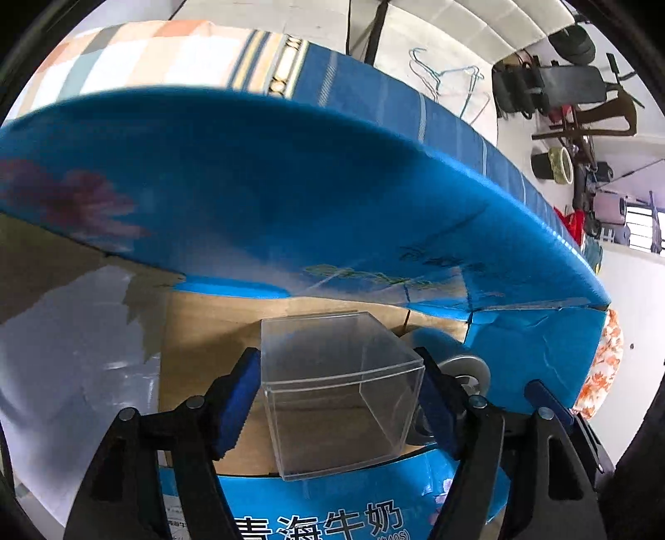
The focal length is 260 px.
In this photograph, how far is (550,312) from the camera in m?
0.128

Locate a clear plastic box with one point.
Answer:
[339, 395]

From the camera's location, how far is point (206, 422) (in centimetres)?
6.6

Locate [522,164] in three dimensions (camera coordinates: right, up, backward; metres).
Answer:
(1.087, 0.659, -1.069)

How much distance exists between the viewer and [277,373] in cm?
9.3

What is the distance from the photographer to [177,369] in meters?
0.118

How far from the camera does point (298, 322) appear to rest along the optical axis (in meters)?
0.131

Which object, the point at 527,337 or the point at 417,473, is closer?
the point at 527,337

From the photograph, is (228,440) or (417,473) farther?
(417,473)

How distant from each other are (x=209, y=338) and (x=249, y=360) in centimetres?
3.8

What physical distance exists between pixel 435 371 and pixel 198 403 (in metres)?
0.092

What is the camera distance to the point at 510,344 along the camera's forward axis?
0.152m

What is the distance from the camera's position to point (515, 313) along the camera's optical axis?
0.487 ft

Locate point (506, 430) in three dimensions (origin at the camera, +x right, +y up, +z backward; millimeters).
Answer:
(61, -54, -63)

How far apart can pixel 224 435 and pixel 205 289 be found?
0.074 m

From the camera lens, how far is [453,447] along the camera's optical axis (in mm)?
60

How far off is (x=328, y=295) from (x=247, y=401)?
0.066 m

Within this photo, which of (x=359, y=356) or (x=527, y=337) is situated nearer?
(x=359, y=356)
